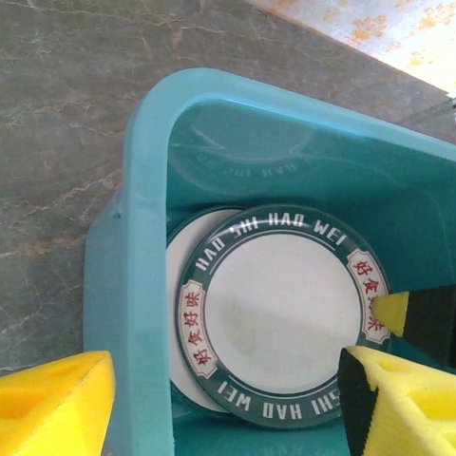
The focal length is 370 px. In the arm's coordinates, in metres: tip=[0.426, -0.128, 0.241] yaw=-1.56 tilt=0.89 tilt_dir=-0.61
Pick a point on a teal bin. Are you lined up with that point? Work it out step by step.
Teal bin: pixel (141, 237)
Where the gripper would land if lowered straight down: (153, 354)
Offset right in the picture ≈ -0.007 m
Offset up in the picture ≈ 0.040 m
Picture right, in the arm's axes = (cos(yaw), sin(yaw)) = (cos(-1.56), sin(-1.56)) = (0.011, -1.000)
Picture up, in the arm's axes = (-sin(yaw), cos(yaw)) = (1.000, 0.011)
Move = offset right × picture right + offset up × picture up = -0.007 × (0.011, -1.000) + 0.040 × (1.000, 0.011) = (0.040, 0.007) m
Target = tip + move = (0.426, -0.128) + (0.040, 0.007) = (0.466, -0.121) m
Length of the move = √(0.040² + 0.007²) = 0.041 m
Lined up (within 0.02 m)? 0.041 ≥ 0.02, so no
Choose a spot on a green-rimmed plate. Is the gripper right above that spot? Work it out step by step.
Green-rimmed plate: pixel (278, 313)
Where the gripper would land if lowered straight down: (153, 354)
Offset right in the picture ≈ 0.157 m
Offset up in the picture ≈ 0.014 m
Picture right, in the arm's axes = (cos(yaw), sin(yaw)) = (cos(-1.56), sin(-1.56)) = (0.011, -1.000)
Picture up, in the arm's axes = (-sin(yaw), cos(yaw)) = (1.000, 0.011)
Move = offset right × picture right + offset up × picture up = 0.157 × (0.011, -1.000) + 0.014 × (1.000, 0.011) = (0.016, -0.157) m
Target = tip + move = (0.426, -0.128) + (0.016, -0.157) = (0.442, -0.285) m
Length of the move = √(0.016² + (-0.157)²) = 0.158 m
Lined up (within 0.02 m)? 0.158 ≥ 0.02, so no
